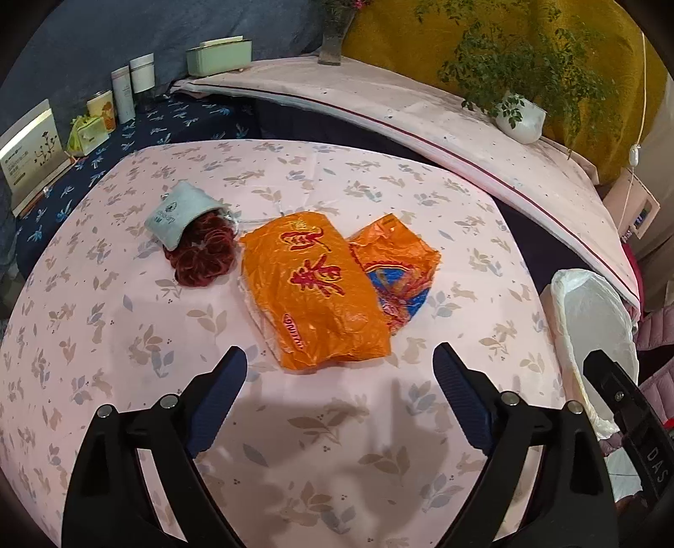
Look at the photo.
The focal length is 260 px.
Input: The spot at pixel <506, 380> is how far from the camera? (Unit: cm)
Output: 17.4 centimeters
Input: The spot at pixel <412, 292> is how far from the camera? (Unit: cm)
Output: 20.9 centimeters
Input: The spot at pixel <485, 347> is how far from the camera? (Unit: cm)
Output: 19.2 centimeters
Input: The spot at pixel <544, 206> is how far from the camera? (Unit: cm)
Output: 31.9 centimeters
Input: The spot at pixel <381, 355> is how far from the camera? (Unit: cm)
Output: 15.9 centimeters
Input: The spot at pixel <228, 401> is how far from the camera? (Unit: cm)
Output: 8.6 centimeters
